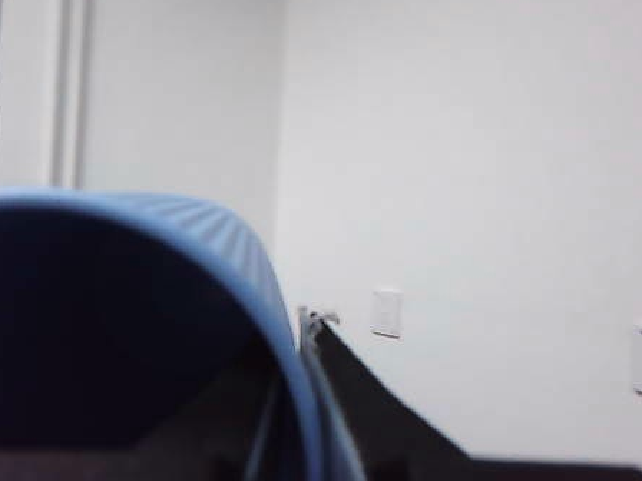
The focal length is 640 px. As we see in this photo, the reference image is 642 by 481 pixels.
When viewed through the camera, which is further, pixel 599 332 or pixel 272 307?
pixel 599 332

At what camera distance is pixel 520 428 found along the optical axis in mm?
1123

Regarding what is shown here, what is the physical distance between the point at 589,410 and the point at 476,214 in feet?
1.216

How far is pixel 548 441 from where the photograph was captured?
1.084m

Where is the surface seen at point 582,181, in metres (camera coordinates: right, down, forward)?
(0.411, -0.094, 1.031)

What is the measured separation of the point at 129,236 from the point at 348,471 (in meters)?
0.114

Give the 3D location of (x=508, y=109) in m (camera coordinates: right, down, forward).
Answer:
(0.326, -0.230, 1.131)

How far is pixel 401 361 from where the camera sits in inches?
51.84

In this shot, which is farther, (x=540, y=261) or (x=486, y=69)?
(x=486, y=69)

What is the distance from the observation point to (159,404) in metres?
0.184

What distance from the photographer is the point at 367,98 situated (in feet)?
4.534

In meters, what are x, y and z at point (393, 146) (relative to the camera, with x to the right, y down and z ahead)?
(0.149, -0.194, 1.329)

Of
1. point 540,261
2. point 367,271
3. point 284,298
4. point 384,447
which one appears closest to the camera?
point 384,447

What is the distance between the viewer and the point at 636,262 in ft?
3.179

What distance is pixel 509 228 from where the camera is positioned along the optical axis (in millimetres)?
1134

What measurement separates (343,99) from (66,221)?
4.340 feet

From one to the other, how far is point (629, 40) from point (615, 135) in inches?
5.54

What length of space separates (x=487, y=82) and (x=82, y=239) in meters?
1.097

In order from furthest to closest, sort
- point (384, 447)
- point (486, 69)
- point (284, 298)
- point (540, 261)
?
point (284, 298) → point (486, 69) → point (540, 261) → point (384, 447)

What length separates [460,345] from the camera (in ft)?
3.981

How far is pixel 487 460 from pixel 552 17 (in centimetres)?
113.2

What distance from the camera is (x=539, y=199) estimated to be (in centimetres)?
108.9

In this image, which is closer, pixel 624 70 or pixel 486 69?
pixel 624 70
